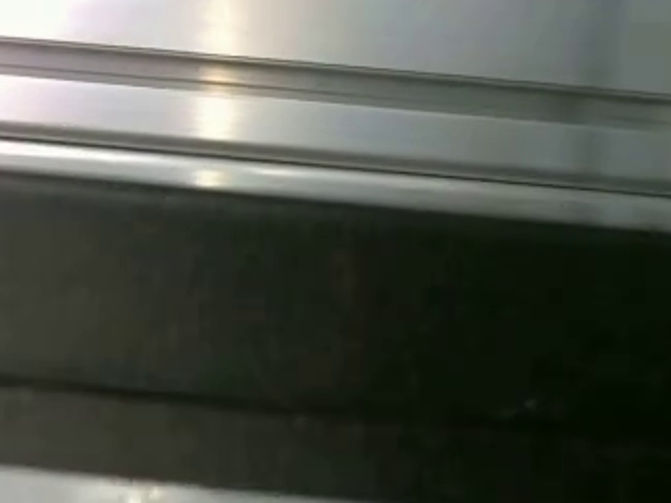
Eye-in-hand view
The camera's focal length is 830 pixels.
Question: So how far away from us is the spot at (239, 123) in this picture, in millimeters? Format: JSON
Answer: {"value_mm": 213}

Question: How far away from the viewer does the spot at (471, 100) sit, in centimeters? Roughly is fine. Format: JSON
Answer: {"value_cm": 21}

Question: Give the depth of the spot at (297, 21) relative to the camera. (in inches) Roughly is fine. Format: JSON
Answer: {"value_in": 8}

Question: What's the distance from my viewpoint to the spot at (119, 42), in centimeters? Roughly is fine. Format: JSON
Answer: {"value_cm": 21}

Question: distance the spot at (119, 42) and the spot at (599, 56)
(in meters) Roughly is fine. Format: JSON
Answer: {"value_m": 0.12}

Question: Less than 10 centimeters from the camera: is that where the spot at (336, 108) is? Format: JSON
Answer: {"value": false}

